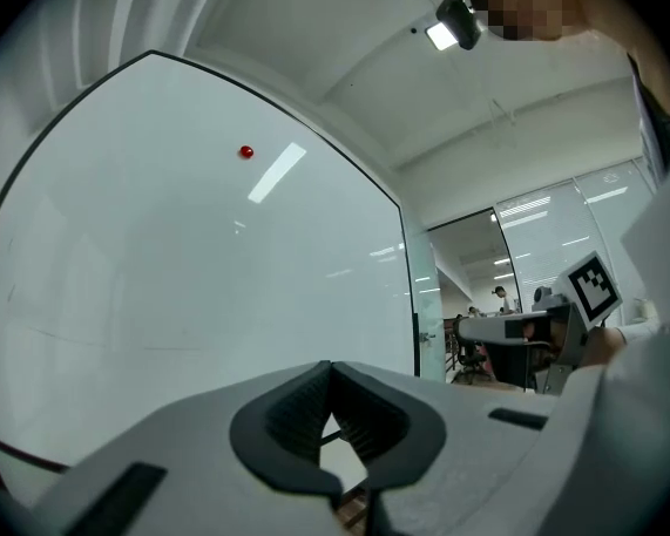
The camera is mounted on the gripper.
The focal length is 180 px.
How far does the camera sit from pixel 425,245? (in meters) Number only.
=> 2.016
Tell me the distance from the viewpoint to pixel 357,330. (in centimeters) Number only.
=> 45.0
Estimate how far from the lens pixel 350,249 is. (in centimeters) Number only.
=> 50.7
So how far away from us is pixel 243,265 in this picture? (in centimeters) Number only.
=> 28.3
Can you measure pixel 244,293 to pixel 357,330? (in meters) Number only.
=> 0.300
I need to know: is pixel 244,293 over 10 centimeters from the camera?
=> Yes
